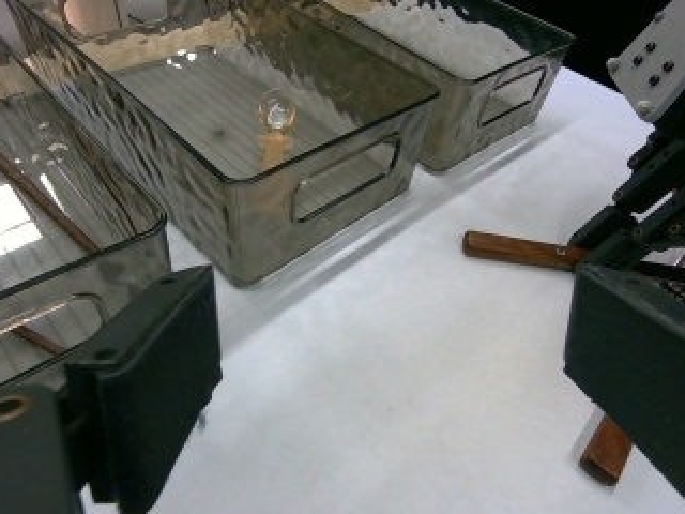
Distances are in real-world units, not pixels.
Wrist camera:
Please estimate how far pixel x=579, y=245 lies from pixel x=187, y=193.
24.2 centimeters
Pixel x=187, y=193 nearer to the lens than pixel x=579, y=245? Write 1 for yes and 0 for no.
1
Next, the distance between pixel x=191, y=322 and pixel x=403, y=99.
25.2 centimeters
What depth does the camera see pixel x=352, y=165 at?
34.0 centimeters
I'd like to know how much farther pixel x=309, y=350 is than pixel x=636, y=330 from where the camera is.
16.3 centimeters
Find the depth of pixel x=191, y=322.
8.7 centimeters
How long would a straight line from pixel x=636, y=330 to pixel x=352, y=165 be?
28.0 centimeters
